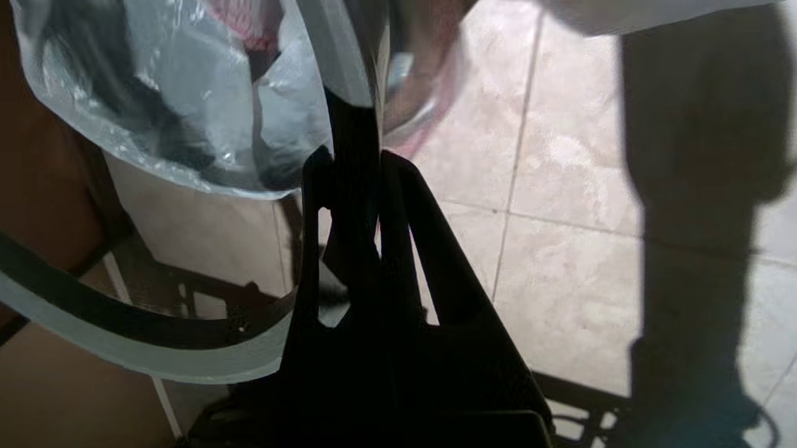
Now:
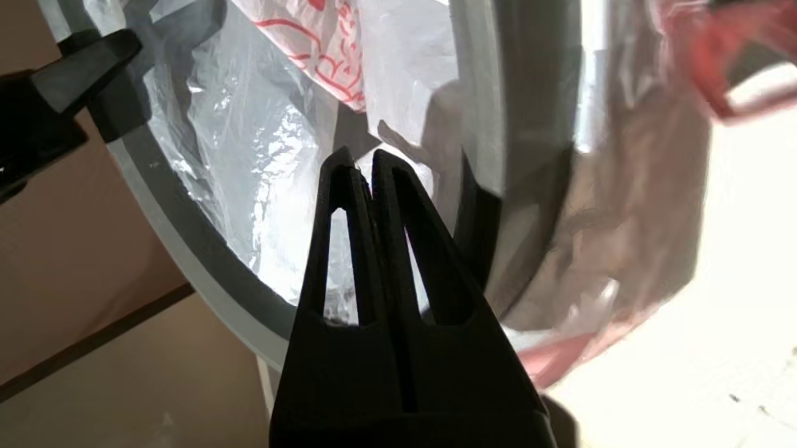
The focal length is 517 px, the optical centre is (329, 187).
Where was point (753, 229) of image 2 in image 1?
[481, 105]
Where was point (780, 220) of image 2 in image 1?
[491, 95]
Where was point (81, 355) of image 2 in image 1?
out of view
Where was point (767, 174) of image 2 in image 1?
[479, 70]
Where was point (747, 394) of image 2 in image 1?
[501, 208]
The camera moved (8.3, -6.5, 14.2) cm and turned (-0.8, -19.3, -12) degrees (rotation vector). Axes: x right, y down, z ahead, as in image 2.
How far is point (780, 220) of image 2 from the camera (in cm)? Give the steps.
In image 1: (491, 95)
Lens distortion: small
With the camera's turn undone = (491, 95) rotated by (0.8, 19.3, 12) degrees = (735, 132)
Shift in y = 132 − 220 = -88 px
Pixels from centre = 132 − 187 = -55 px
Depth = (focal length × move down − pixels from centre × move ahead) / shift = (517 × (-6.5) − (-55) × 14.2) / (-88) = (-3360.5 − (-781)) / (-88) = -2579.5 / (-88) = 29.3 cm
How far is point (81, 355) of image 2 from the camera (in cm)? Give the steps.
In image 1: out of view, so can't triangulate
Estimated depth ≈ 69.7 cm
